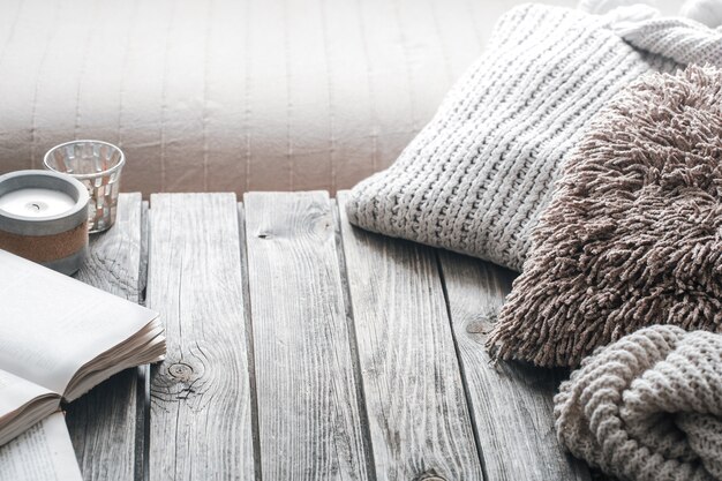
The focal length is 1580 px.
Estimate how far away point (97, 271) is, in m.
1.37
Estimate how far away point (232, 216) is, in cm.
145.5
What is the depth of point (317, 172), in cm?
167.2
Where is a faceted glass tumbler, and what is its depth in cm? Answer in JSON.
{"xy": [92, 175], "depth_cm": 138.6}
